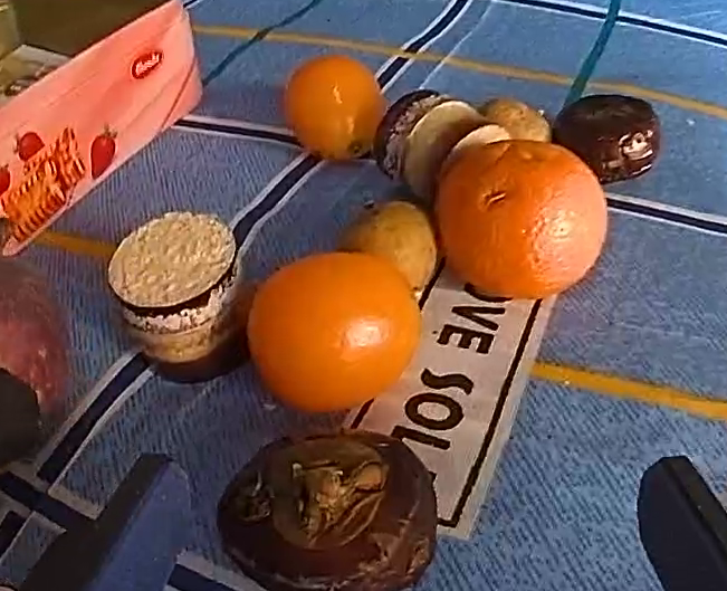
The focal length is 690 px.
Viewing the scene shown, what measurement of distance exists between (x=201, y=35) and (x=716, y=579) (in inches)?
13.04

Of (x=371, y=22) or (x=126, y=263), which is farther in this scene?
(x=371, y=22)

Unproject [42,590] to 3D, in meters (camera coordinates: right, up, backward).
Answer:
(-0.040, -0.036, -0.072)

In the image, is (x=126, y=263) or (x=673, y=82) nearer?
(x=126, y=263)

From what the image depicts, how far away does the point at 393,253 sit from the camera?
17.2 cm

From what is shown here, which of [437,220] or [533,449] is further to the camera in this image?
[437,220]

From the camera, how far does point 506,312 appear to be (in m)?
0.181

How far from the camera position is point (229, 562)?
0.134 meters

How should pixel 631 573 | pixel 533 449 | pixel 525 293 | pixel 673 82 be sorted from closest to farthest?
pixel 631 573
pixel 533 449
pixel 525 293
pixel 673 82

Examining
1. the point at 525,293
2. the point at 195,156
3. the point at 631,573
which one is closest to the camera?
the point at 631,573

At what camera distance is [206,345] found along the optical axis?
16.3cm

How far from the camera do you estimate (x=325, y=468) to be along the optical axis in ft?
0.400

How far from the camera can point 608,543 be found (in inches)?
5.16

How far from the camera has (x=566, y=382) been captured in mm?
161

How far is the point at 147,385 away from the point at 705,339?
0.486 feet

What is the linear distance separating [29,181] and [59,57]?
14.7 centimetres

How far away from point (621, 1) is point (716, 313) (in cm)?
21.9

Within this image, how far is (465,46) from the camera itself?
30.0 cm

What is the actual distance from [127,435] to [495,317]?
3.90 inches

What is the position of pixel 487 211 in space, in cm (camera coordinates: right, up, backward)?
(3.1, 2.1, -16.7)

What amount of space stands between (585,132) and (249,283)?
117 mm

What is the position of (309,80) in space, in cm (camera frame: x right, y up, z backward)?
(-1.9, 7.3, -22.6)

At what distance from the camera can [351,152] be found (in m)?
0.228
